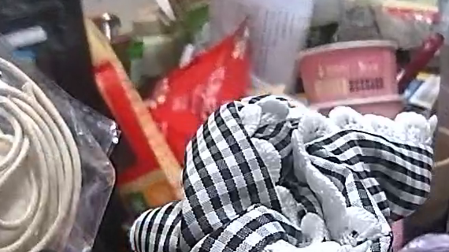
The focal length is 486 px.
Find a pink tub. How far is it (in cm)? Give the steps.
Position in the image: (352, 75)
Endpoints: (301, 78), (397, 71)
Span in the image = sqrt((397 - 301)**2 + (78 - 71)**2) = 96 px
Real span ~ 7.6 cm
Distance from the camera = focal length * real span / span in the image = 486 * 7.6 / 96 = 38.5 cm
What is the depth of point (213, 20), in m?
0.521
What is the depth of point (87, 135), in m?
0.161
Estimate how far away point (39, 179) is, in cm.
13.9
